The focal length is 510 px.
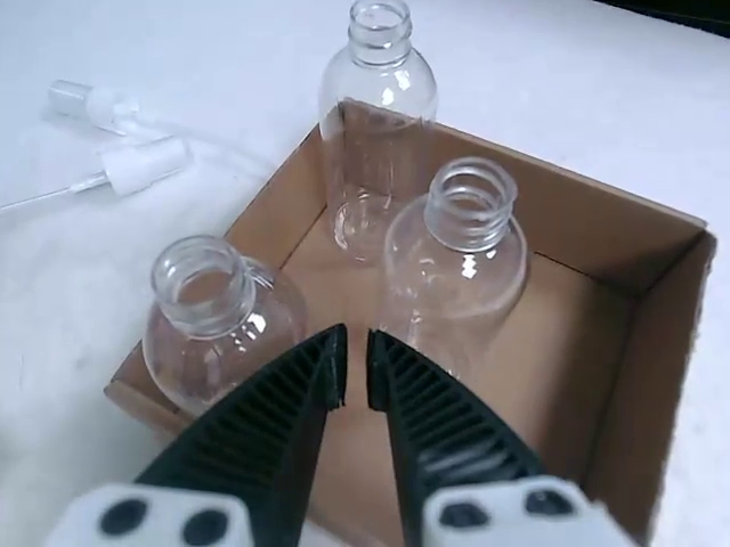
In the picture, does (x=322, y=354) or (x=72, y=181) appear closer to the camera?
(x=322, y=354)

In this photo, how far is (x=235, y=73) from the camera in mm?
321

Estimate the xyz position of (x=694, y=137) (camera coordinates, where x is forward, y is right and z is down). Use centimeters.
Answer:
(31.1, 19.3, -8.2)

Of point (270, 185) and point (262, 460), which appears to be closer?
point (262, 460)

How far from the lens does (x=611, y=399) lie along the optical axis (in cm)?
21.4

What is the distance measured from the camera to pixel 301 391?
0.111 metres

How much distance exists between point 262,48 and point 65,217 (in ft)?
0.537

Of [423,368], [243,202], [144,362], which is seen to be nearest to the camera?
[423,368]

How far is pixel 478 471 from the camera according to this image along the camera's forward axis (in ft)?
0.283

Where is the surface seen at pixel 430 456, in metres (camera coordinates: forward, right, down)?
(0.090, 0.010, 0.032)

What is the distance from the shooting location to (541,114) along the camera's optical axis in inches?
12.43

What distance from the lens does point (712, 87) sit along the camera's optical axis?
33.9cm

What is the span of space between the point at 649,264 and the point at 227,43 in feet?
0.928

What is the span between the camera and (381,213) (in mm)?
215

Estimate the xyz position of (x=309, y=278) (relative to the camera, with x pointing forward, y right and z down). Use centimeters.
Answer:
(24.0, -3.0, 0.2)

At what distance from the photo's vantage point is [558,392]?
216 millimetres

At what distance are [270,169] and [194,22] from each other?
145mm

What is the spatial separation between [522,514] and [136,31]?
14.59 inches

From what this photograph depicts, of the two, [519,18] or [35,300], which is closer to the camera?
[35,300]

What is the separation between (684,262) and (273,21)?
295 mm

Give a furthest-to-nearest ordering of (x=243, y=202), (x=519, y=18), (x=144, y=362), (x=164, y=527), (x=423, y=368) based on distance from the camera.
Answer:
1. (x=519, y=18)
2. (x=243, y=202)
3. (x=144, y=362)
4. (x=423, y=368)
5. (x=164, y=527)

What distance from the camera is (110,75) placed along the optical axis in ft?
1.023

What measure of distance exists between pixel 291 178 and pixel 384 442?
0.116 m
